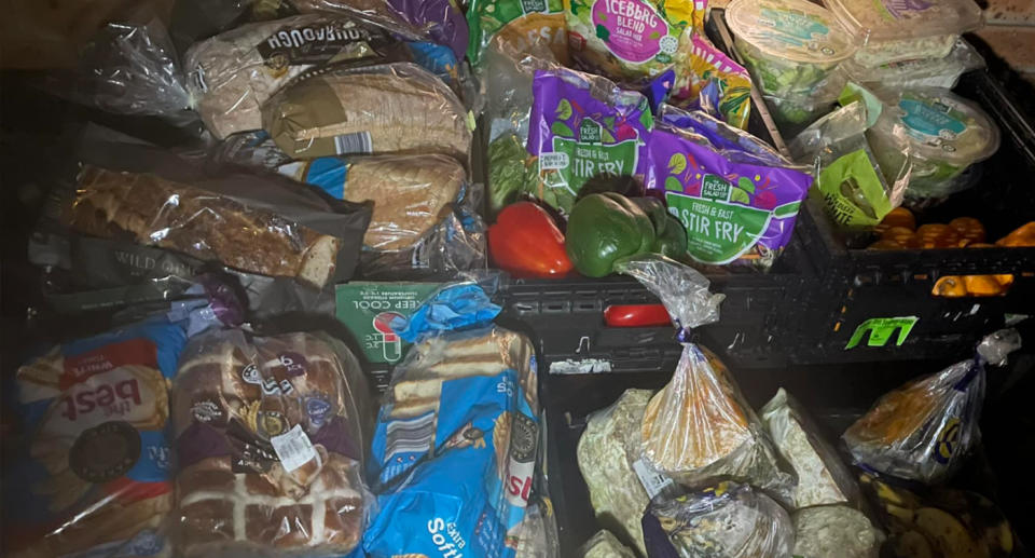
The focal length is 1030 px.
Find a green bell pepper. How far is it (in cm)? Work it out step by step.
Location: (606, 232)
Edge pixels: (567, 252), (645, 213)
Size in the image = sqrt((645 - 567)^2 + (252 - 213)^2) = 87 px
Actual size: about 8.7 cm
Depth = focal length * actual size / size in the image = 1030 * 8.7 / 87 = 103.0 cm
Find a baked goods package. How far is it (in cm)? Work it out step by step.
Location: (215, 214)
Edge pixels: (64, 190), (361, 244)
Size in the image = sqrt((361 - 64)^2 + (244 - 190)^2) = 302 px
Actual size: about 28.7 cm
Depth = focal length * actual size / size in the image = 1030 * 28.7 / 302 = 97.9 cm
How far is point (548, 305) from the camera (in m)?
1.042
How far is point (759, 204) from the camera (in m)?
1.051
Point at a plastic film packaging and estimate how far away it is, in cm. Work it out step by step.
Location: (271, 64)
Edge pixels: (191, 92), (385, 29)
Size in the image = sqrt((385 - 191)^2 + (92 - 29)^2) = 204 px
Actual size: about 21.0 cm
Depth = focal length * actual size / size in the image = 1030 * 21.0 / 204 = 106.0 cm
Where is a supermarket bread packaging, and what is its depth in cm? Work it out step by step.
Location: (270, 445)
Edge pixels: (265, 339), (274, 553)
Size in the image = sqrt((274 - 265)^2 + (553 - 339)^2) = 214 px
Actual size: about 18.7 cm
Depth = focal length * actual size / size in the image = 1030 * 18.7 / 214 = 90.0 cm
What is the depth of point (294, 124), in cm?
101.7
